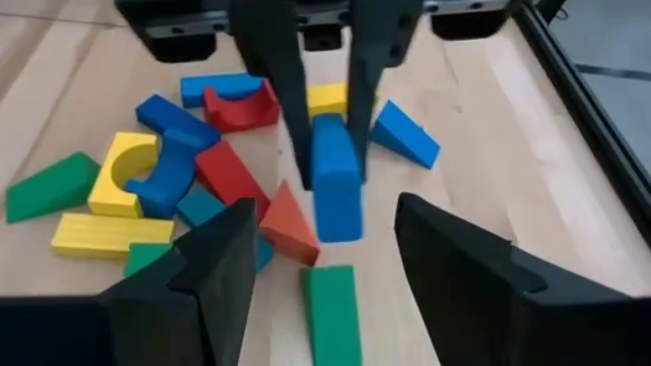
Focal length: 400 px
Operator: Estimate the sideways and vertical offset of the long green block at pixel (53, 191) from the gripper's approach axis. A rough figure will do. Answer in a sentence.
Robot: The in-plane displacement from the gripper axis to the long green block at pixel (53, 191) amounts to 0.17 m to the left and 0.07 m down.
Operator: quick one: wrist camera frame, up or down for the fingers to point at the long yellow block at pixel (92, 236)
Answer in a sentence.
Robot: To line up on the long yellow block at pixel (92, 236), the camera view shows the gripper should go down.
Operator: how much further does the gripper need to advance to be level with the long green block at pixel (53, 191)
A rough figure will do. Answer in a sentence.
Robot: Counting only the direction the gripper points, the long green block at pixel (53, 191) is ahead of the jaw tips by 0.14 m.
